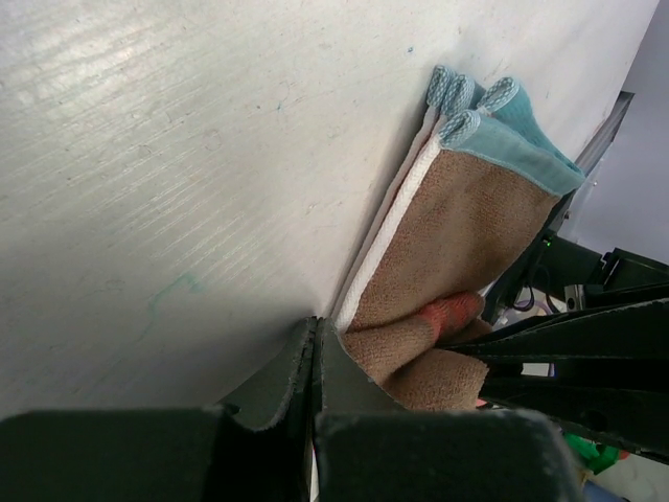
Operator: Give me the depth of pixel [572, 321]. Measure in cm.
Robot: From the viewpoint of this photo, pixel [572, 321] is 17 cm away.
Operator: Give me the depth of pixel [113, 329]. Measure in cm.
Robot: From the viewpoint of this photo, pixel [113, 329] is 8 cm away.
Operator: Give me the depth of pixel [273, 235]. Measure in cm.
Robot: From the viewpoint of this photo, pixel [273, 235] is 11 cm away.
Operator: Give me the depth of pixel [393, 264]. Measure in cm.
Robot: From the viewpoint of this photo, pixel [393, 264] is 16 cm away.
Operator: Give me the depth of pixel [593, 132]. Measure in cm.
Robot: From the viewpoint of this photo, pixel [593, 132] is 47 cm away.
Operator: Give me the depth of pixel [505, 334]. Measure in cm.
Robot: From the viewpoint of this photo, pixel [505, 334] is 21 cm away.
